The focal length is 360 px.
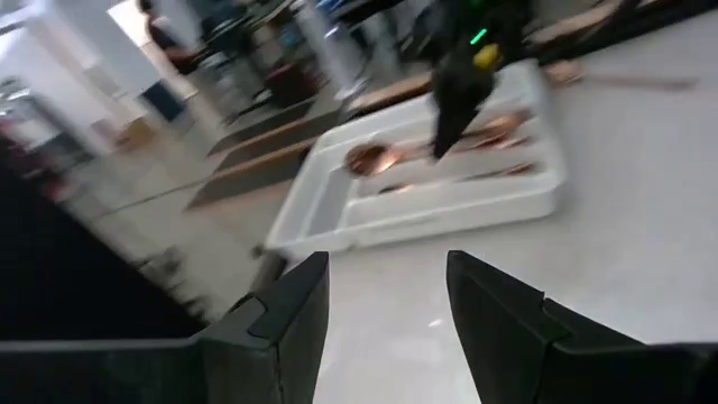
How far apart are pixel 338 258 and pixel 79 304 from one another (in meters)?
1.151

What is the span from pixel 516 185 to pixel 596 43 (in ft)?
1.119

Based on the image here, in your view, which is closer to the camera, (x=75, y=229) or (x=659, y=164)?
(x=659, y=164)

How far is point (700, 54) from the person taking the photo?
459 mm

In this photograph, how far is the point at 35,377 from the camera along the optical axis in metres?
0.035

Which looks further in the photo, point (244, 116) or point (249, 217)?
point (244, 116)

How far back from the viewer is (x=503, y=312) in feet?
0.244

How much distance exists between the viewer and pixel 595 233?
0.350 meters

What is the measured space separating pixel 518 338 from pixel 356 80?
3551mm

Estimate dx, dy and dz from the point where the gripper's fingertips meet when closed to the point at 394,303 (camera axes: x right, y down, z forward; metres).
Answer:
(0.026, 0.090, 0.295)

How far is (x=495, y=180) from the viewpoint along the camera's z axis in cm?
42.8

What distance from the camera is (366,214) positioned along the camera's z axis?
0.500m

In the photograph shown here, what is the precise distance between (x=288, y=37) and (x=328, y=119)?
152.6 cm

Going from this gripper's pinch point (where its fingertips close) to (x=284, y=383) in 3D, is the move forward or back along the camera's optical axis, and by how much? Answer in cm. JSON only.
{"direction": "back", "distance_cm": 5.0}

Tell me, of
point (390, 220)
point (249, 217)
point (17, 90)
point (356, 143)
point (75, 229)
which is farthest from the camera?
point (17, 90)

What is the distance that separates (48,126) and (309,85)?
349.5 centimetres

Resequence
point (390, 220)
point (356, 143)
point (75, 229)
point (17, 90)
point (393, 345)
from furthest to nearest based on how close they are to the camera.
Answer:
point (17, 90)
point (75, 229)
point (356, 143)
point (390, 220)
point (393, 345)

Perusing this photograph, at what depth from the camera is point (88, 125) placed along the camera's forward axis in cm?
479.4

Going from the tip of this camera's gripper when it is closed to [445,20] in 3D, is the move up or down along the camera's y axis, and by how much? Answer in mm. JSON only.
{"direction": "up", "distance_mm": 209}

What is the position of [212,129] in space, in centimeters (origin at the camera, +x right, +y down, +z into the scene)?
(-203.1, -103.4, 492.7)

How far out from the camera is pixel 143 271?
1446 millimetres

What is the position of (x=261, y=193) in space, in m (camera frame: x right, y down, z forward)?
(-0.772, -0.093, 2.809)

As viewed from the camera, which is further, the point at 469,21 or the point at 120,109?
the point at 120,109

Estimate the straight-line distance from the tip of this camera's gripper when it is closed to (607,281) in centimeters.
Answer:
29.0

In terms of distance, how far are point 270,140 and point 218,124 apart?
5.566 feet

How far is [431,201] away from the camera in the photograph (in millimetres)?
461

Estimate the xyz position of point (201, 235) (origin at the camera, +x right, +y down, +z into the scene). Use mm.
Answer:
(-1231, 225, 2778)
